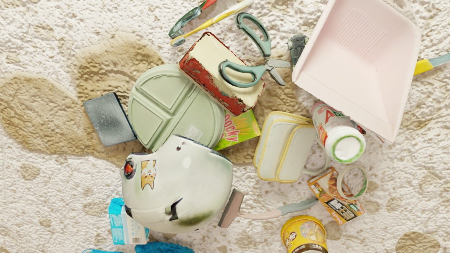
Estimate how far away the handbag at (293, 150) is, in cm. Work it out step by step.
Endpoints: (253, 159), (329, 159)
True size ≈ 17.7 cm
Size in the image = 329 − 253 = 76 px
Focal length ≈ 320 px
Depth = focal length × true size / size in the image = 320 × 17.7 / 76 = 74.5 cm
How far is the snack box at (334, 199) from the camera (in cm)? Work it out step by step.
Endpoints: (319, 174), (352, 219)
True size ≈ 14.0 cm
Size in the image = √((352 − 319)² + (219 − 174)²) = 56 px
Depth = focal length × true size / size in the image = 320 × 14.0 / 56 = 80.0 cm
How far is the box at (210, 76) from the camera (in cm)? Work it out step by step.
Endpoints: (190, 47), (255, 104)
True size ≈ 17.5 cm
Size in the image = √((255 − 190)² + (104 − 47)²) = 86 px
Depth = focal length × true size / size in the image = 320 × 17.5 / 86 = 65.1 cm
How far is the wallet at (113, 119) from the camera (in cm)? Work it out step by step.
Endpoints: (98, 96), (121, 143)
True size ≈ 11.8 cm
Size in the image = √((121 − 98)² + (143 − 96)²) = 52 px
Depth = focal length × true size / size in the image = 320 × 11.8 / 52 = 72.6 cm
